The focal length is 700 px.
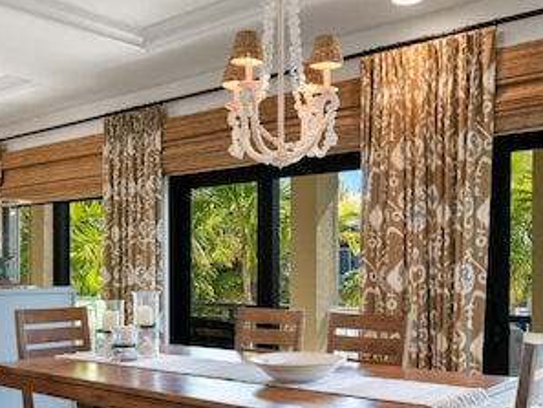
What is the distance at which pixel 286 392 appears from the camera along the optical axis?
224cm

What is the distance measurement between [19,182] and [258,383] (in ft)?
15.6

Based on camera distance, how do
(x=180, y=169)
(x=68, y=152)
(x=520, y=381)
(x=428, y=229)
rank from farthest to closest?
1. (x=68, y=152)
2. (x=180, y=169)
3. (x=428, y=229)
4. (x=520, y=381)

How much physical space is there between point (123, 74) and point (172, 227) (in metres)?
1.18

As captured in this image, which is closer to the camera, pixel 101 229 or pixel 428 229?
pixel 428 229

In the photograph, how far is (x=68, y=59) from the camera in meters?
4.71

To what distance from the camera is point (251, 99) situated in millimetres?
2853

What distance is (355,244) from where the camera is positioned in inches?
181

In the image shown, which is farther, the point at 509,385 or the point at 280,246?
the point at 280,246

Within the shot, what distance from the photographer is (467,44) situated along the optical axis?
362cm

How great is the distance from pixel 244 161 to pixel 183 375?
2.46m

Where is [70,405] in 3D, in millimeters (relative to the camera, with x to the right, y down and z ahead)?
(-1417, 1419, 4831)

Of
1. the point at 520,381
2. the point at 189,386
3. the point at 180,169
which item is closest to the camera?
the point at 520,381

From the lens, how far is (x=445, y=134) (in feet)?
11.9

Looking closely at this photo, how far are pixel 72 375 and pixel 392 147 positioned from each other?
2.13m

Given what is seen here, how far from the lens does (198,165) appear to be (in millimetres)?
4977

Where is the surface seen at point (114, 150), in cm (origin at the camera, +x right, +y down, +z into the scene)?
(-123, -40, 556)

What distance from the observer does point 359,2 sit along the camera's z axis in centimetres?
372

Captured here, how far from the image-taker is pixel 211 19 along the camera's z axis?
4107mm

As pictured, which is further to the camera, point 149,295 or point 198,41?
point 198,41

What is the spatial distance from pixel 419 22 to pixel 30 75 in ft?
9.14

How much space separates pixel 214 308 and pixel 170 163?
1.11 m

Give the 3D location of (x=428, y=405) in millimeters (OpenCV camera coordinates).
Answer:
(461, 589, 1991)
